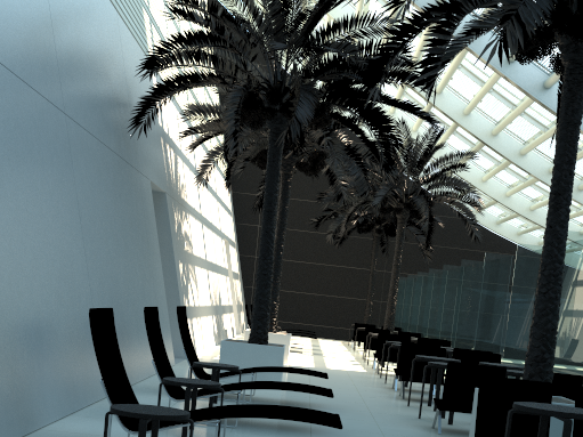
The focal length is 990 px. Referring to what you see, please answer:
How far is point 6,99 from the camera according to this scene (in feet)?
31.6

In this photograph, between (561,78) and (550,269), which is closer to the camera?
(550,269)

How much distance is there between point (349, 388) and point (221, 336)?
11804 mm

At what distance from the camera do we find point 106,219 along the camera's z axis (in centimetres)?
1359

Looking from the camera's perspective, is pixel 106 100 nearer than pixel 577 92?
No

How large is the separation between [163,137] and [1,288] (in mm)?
12902

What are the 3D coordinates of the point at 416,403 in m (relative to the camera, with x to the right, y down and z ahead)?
(1.96, 2.85, 15.35)

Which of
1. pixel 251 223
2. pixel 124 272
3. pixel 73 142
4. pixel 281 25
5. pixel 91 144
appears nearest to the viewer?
pixel 73 142

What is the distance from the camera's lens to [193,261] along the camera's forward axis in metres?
23.5

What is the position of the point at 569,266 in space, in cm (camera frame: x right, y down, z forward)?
(357, 60, 1277)

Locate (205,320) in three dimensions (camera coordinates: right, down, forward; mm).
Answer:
(-2098, 2466, 24506)

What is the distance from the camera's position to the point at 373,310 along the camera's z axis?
4069cm

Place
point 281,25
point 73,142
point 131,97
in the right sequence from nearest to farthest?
1. point 73,142
2. point 281,25
3. point 131,97

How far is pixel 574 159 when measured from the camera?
10.6 m

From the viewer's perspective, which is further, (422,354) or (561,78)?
(422,354)

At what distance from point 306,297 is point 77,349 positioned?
3025 centimetres

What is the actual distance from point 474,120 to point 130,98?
44.4 ft

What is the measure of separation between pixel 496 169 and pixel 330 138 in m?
14.1

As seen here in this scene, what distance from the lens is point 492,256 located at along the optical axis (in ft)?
60.6

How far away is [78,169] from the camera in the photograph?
12.3 meters

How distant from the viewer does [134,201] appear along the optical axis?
16.1 m

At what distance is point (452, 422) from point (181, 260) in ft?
32.3

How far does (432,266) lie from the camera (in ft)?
134
